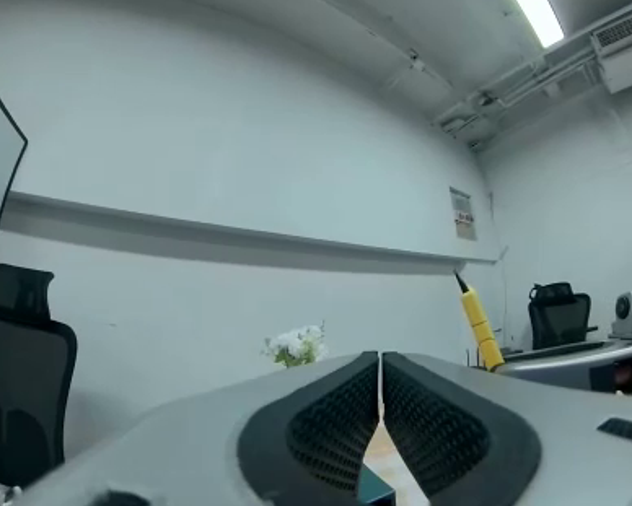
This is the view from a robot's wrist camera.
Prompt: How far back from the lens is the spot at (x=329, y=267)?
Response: about 1.6 meters

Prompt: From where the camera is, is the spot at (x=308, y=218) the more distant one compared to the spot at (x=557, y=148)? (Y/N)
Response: N

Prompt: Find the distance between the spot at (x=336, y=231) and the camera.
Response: about 1.5 meters

